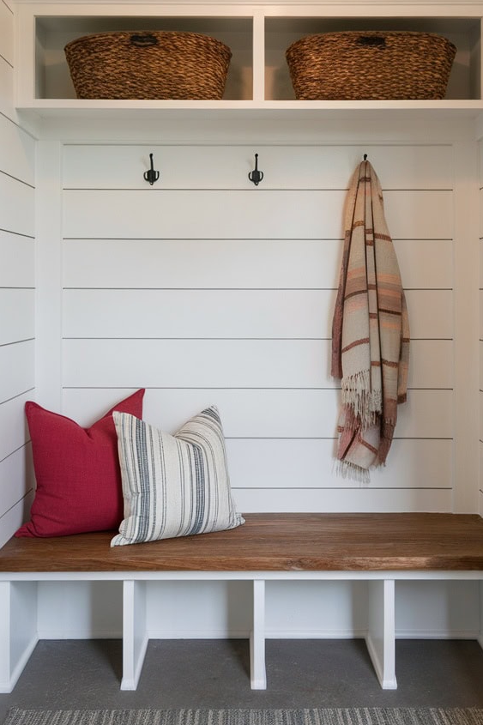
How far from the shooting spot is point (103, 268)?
2637 millimetres

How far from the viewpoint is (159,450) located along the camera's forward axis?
2385 mm

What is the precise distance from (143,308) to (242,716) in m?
1.33

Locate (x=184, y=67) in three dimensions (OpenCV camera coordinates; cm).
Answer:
(-18, -92, 225)

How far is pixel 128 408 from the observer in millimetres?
2576

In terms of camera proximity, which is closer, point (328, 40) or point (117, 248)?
point (328, 40)

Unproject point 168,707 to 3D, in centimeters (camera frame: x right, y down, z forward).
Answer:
(-21, 101, 227)

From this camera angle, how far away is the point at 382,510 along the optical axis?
269 centimetres

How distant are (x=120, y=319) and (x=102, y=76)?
2.74 ft

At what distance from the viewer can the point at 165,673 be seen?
2.47 meters

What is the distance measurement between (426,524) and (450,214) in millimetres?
1081

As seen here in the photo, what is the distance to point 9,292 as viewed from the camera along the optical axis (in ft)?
7.70

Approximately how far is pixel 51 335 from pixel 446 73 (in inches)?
63.4

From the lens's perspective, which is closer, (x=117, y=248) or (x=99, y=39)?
(x=99, y=39)

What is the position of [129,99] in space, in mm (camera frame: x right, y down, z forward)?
(-356, -832, 2294)

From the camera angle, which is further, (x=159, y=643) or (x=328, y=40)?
(x=159, y=643)

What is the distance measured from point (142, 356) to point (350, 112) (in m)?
1.11

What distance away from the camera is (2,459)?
7.66 feet

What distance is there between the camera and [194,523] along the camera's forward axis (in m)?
2.43

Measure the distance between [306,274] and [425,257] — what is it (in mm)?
428

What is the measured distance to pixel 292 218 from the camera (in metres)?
2.61
